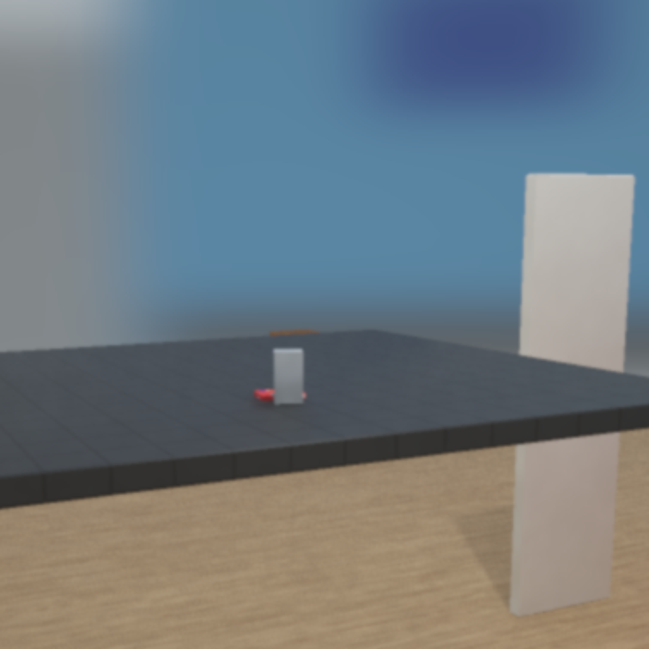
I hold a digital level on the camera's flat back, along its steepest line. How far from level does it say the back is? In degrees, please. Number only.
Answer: 84
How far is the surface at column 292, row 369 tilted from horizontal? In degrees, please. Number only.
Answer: 90
